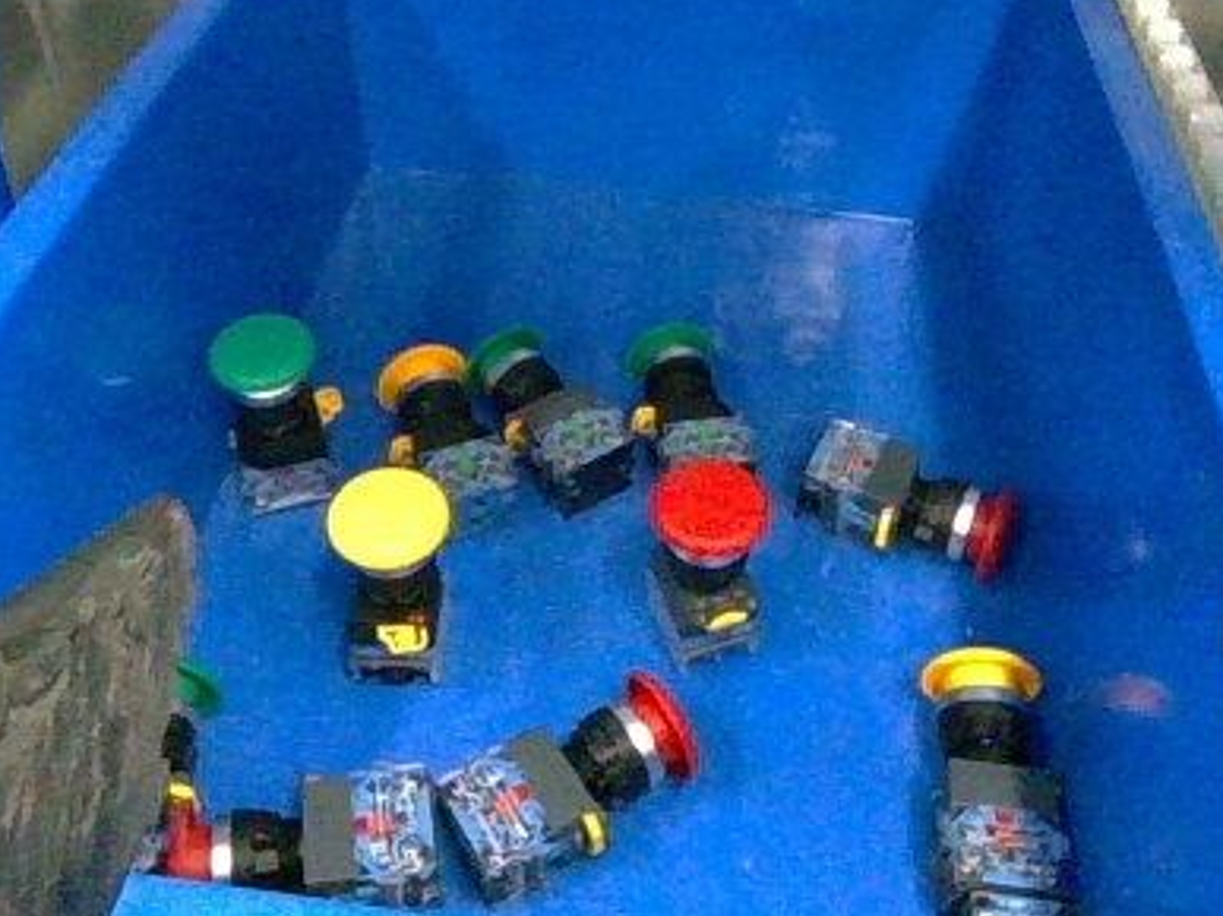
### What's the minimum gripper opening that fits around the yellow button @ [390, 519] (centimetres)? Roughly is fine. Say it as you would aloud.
four centimetres

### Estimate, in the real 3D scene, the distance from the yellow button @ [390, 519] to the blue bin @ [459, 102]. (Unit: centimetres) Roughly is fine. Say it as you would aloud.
thirty-one centimetres

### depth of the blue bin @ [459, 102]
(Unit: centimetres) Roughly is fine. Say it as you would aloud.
sixty-seven centimetres

